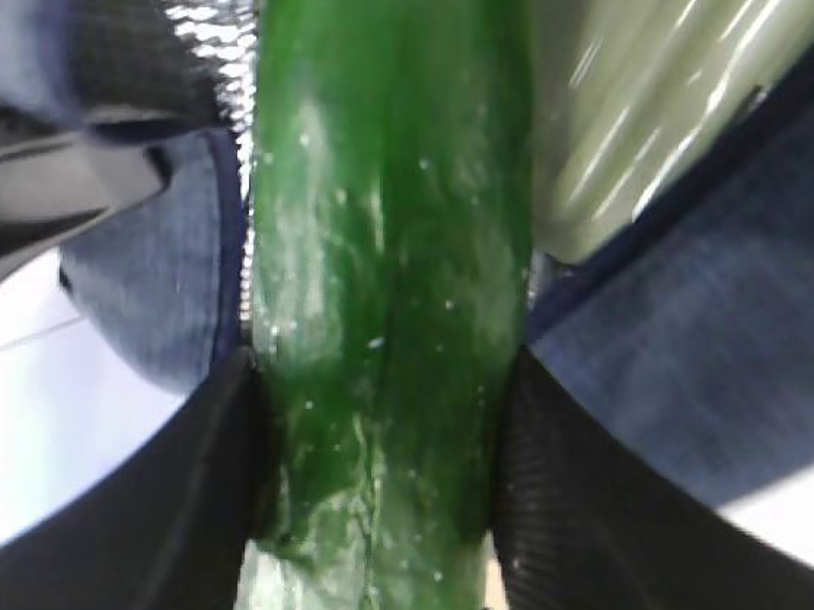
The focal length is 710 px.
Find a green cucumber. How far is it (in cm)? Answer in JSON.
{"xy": [390, 211], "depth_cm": 9.0}
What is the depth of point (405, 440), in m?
0.10
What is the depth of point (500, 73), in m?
0.09
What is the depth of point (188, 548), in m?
0.07
